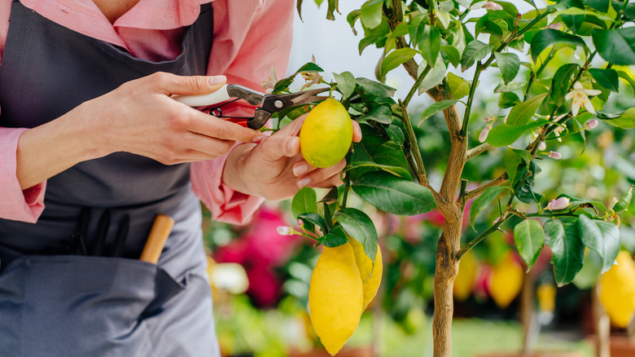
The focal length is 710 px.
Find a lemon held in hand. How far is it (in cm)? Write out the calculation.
Pixel: (326, 134)
Opposite edges: (317, 166), (335, 99)
Span in pixels = sqrt((335 - 317)^2 + (166 - 99)^2) = 69 px
Physical span: about 7.1 cm
Depth = focal length * physical span / span in pixels = 710 * 7.1 / 69 = 73.1 cm
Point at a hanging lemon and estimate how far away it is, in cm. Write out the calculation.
Pixel: (335, 297)
Opposite edges: (332, 354), (338, 246)
Span in pixels = sqrt((338 - 332)^2 + (354 - 246)^2) = 108 px
Physical span: about 11.2 cm
Depth = focal length * physical span / span in pixels = 710 * 11.2 / 108 = 73.6 cm
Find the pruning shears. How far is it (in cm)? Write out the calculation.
Pixel: (251, 99)
Opposite edges: (172, 97), (326, 97)
Span in pixels = 326 - 172 = 154 px
Physical span: about 17.7 cm
Depth = focal length * physical span / span in pixels = 710 * 17.7 / 154 = 81.6 cm
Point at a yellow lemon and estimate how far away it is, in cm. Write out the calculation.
Pixel: (368, 271)
Opposite edges: (354, 238), (372, 299)
Span in pixels = sqrt((372 - 354)^2 + (299 - 238)^2) = 64 px
Physical span: about 7.0 cm
Depth = focal length * physical span / span in pixels = 710 * 7.0 / 64 = 77.7 cm
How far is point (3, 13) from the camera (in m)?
0.89
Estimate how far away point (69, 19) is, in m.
0.88
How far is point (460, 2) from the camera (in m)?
0.74
